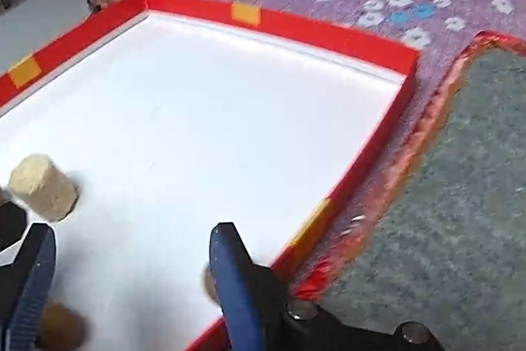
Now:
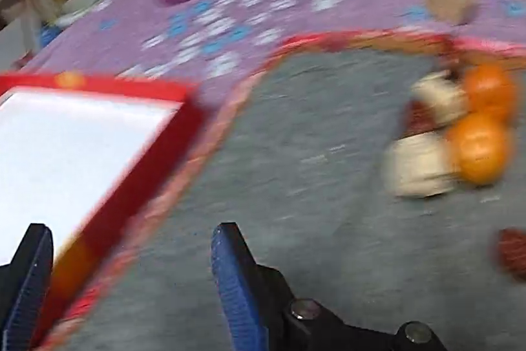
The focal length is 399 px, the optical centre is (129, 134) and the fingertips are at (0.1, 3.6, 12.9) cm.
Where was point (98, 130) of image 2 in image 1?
[278, 75]
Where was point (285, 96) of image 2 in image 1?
[493, 89]
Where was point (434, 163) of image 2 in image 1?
out of view
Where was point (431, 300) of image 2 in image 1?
out of view
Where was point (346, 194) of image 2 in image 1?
out of view
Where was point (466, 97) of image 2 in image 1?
out of view
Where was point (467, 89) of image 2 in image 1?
out of view
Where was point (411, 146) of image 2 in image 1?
out of view
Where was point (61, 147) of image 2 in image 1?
[235, 85]
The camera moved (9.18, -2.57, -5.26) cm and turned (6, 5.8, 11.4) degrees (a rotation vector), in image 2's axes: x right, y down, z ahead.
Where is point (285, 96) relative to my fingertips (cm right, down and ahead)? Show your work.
In image 1: (493, 89)
Lens distortion: too large to triangulate
Depth by eye ~ 23.5 cm
Right of the camera ~ 9.7 cm
Down from the camera ~ -2.4 cm
From the fingertips = (right, down, depth) - fingertips = (9.7, -2.4, 23.5) - (0.1, 3.6, 12.9) = (9.6, -6.0, 10.6) cm
Between the fingers? no
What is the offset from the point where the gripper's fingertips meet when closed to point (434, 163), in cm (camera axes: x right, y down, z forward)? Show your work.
In image 1: out of view, so can't triangulate
Depth by eye ~ 13.7 cm
Right of the camera ~ 13.4 cm
Down from the camera ~ 1.3 cm
From the fingertips = (right, down, depth) - fingertips = (13.4, 1.3, 13.7) - (0.1, 3.6, 12.9) = (13.3, -2.3, 0.8) cm
Between the fingers? no
